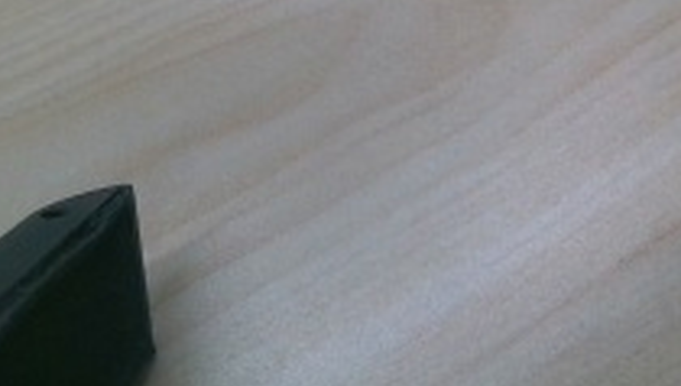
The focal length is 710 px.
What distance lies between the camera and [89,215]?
8.0 centimetres

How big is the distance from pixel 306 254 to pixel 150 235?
0.079 feet

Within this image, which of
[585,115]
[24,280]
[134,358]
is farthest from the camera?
[585,115]

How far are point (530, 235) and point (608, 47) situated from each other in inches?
1.53

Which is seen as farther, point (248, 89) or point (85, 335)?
point (248, 89)

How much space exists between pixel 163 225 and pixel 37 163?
2.4 centimetres

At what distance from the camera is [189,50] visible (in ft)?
0.41

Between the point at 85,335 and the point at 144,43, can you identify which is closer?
the point at 85,335

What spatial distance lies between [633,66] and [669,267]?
36mm

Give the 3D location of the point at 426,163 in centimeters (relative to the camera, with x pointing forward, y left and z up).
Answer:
(11.1, -1.4, 0.5)

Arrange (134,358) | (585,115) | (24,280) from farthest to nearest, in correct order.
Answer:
(585,115), (134,358), (24,280)

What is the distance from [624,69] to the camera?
116mm

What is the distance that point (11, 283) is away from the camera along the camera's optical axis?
0.07 meters

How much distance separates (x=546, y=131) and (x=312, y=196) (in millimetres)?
39

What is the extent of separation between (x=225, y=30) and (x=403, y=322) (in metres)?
0.06

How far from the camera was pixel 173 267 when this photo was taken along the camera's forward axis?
107 millimetres

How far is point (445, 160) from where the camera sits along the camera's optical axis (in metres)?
0.11

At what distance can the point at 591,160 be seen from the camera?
0.359 ft

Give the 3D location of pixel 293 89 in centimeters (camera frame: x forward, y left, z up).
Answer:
(11.9, 0.8, 1.8)

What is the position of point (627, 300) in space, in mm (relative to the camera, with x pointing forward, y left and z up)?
(100, -42, -16)

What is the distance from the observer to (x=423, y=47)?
0.12 m

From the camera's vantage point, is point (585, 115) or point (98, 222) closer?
point (98, 222)

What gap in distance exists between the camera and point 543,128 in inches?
4.44
